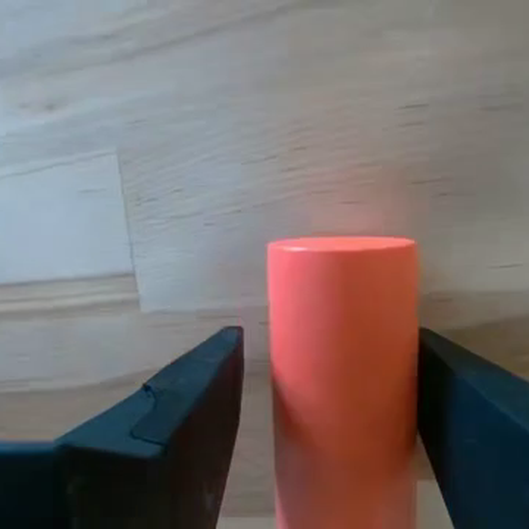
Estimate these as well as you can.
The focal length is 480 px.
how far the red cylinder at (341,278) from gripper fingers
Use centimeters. 3.7
